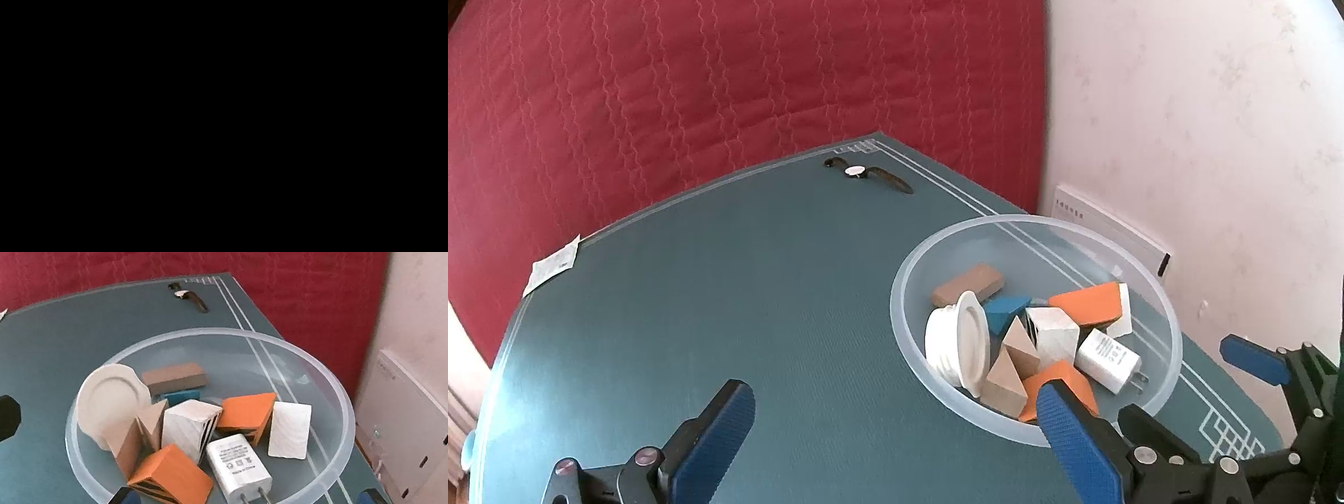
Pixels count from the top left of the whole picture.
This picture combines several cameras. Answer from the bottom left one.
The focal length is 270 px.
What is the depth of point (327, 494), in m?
0.179
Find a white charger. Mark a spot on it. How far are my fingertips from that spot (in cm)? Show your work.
Where the fingertips would meet: pixel (249, 486), depth ≈ 12.9 cm
White charger: pixel (240, 468), depth ≈ 16.6 cm
Forward = object depth - fingertip depth = 16.6 - 12.9 = 3.7 cm
Right of the fingertips ≈ -0.5 cm
Down from the fingertips ≈ -0.1 cm
Total distance = sqrt(forward^2 + right^2 + down^2) = sqrt(3.7^2 + (-0.5)^2 + (-0.1)^2) = 3.7 cm
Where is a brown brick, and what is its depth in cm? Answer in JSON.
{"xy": [174, 376], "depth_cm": 24.7}
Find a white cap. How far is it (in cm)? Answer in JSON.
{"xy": [111, 404], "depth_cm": 18.4}
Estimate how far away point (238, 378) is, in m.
0.275
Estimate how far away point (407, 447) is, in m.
0.727
